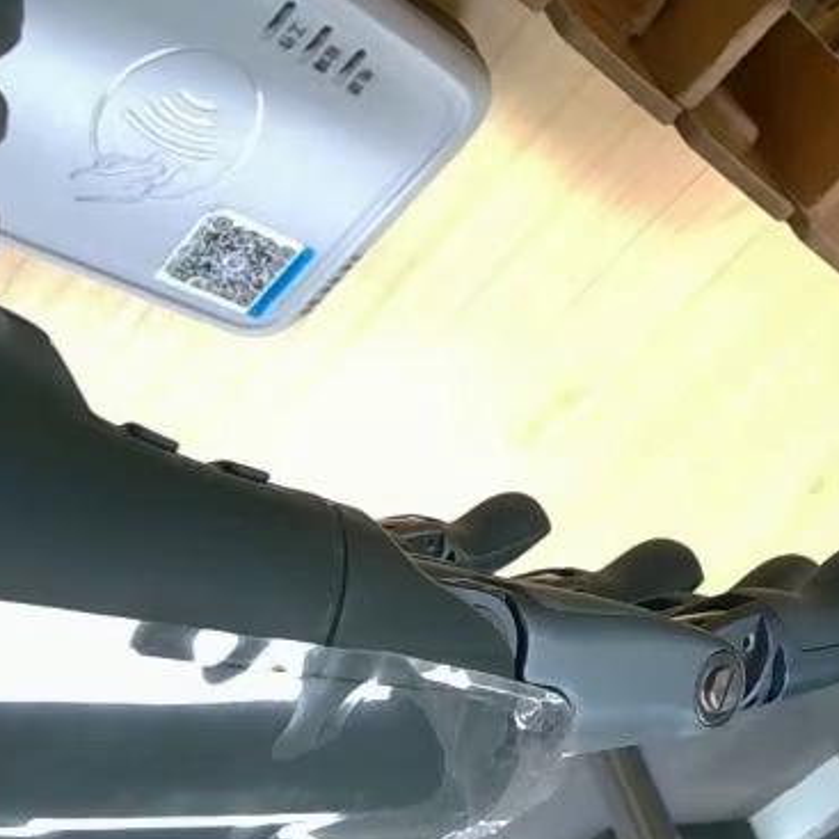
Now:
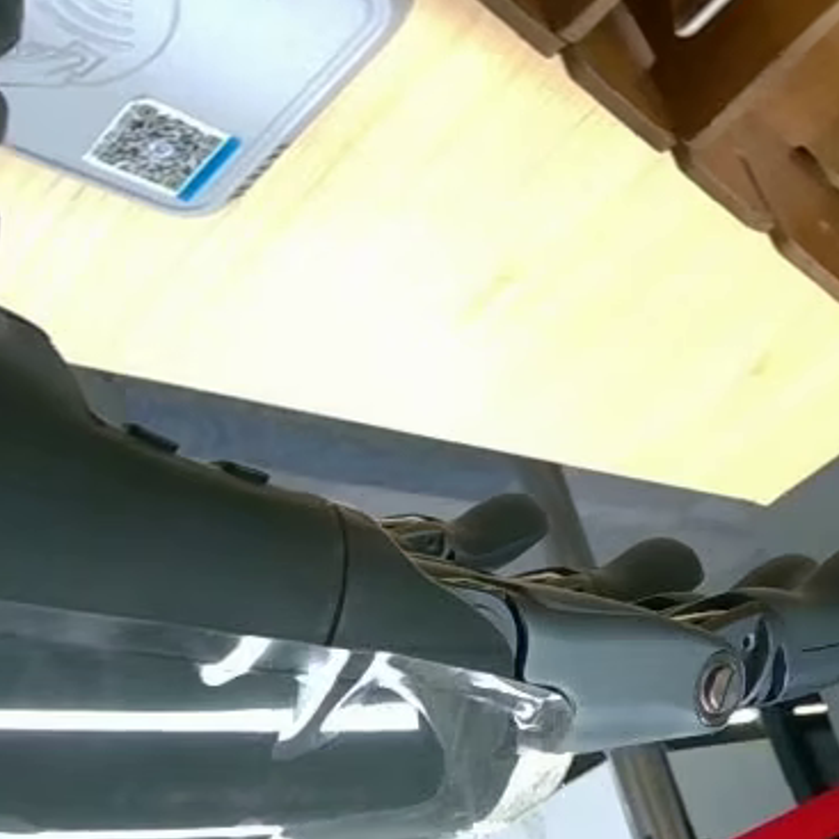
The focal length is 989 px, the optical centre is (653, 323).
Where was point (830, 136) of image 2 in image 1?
out of view
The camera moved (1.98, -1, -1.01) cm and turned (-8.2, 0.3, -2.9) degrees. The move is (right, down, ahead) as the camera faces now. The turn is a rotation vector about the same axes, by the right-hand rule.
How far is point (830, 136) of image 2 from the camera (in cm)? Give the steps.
In image 1: out of view, so can't triangulate
Estimated depth: about 23.3 cm
